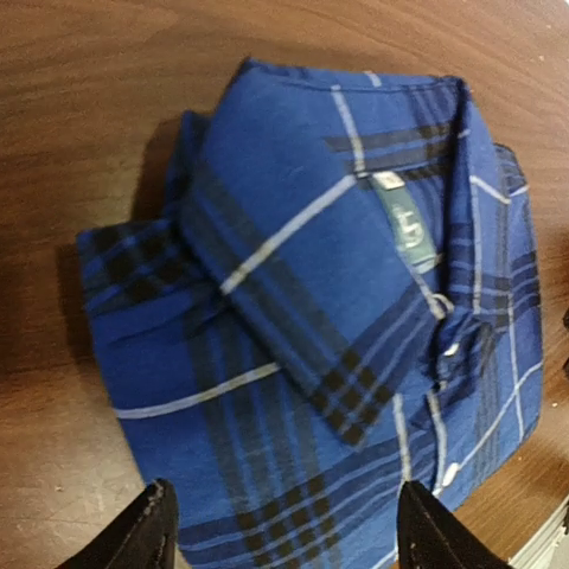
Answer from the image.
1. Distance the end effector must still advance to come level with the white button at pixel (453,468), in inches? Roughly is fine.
approx. 2 inches
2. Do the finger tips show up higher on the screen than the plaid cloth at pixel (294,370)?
no
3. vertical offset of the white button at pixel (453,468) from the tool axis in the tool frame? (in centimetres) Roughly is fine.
6 centimetres down
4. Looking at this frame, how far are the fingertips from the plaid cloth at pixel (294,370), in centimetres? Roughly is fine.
approx. 4 centimetres
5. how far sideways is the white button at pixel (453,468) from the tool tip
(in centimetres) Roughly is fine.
8 centimetres right
